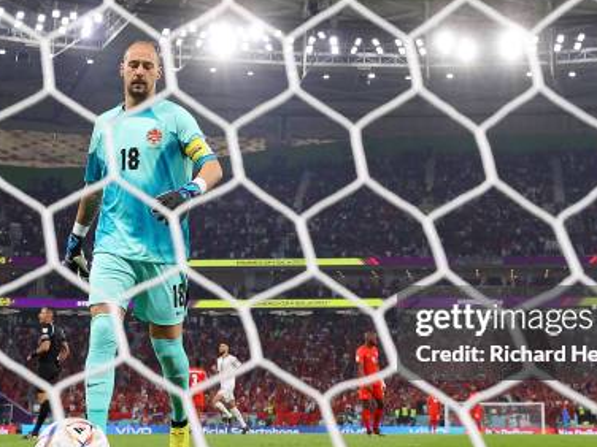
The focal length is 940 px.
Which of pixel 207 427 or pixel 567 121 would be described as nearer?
pixel 207 427

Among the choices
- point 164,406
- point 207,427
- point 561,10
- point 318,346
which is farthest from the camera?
point 318,346

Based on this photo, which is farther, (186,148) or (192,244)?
(192,244)

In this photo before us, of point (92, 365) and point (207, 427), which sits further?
point (207, 427)

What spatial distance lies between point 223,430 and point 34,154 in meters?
15.5

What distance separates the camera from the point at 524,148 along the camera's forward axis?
28721mm

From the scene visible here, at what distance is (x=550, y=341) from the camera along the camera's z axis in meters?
18.2

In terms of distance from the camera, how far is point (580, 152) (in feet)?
92.6

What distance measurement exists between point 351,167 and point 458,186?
3179mm

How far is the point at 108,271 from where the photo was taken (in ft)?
12.0

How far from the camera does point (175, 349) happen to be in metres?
4.02

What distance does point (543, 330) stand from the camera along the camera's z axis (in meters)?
18.5

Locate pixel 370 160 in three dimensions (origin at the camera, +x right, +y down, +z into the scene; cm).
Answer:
(225, -195, 2928)

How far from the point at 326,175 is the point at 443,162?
3.62 metres

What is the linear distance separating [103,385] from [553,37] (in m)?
22.4

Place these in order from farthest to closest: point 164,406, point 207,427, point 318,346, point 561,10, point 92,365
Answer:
point 318,346, point 164,406, point 207,427, point 92,365, point 561,10

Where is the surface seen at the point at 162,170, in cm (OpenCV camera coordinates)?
(-54, -21, 377)

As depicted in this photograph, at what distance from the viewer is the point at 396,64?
82.9 feet

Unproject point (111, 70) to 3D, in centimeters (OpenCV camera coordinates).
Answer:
(-541, -445, 2740)

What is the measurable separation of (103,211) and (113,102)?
85.5ft

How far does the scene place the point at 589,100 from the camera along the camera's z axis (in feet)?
93.5

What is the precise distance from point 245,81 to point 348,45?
3.65 m

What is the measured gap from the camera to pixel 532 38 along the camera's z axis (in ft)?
8.54
